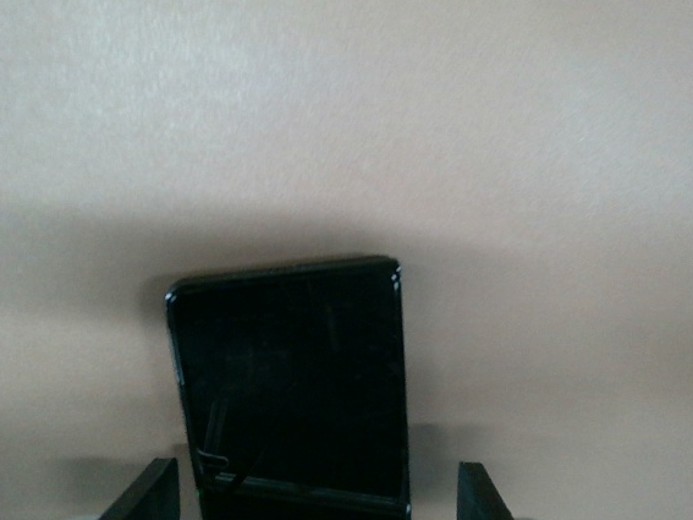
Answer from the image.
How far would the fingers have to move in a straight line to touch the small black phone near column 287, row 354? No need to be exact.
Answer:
My estimate: 5 cm.
